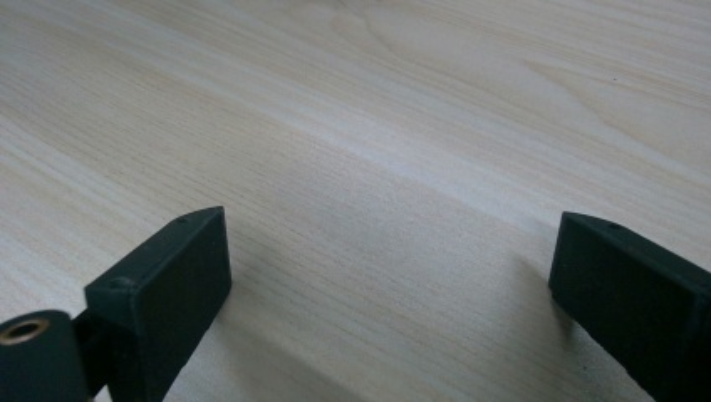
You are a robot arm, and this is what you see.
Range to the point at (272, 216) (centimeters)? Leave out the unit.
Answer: 14.7
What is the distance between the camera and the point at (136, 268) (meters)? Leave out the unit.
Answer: 0.064
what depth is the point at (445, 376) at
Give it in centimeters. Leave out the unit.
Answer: 11.9
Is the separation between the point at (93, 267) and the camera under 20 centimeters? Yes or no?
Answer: Yes.
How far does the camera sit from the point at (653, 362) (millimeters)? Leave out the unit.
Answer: 70
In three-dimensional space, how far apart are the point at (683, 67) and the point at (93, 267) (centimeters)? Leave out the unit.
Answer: 29.3
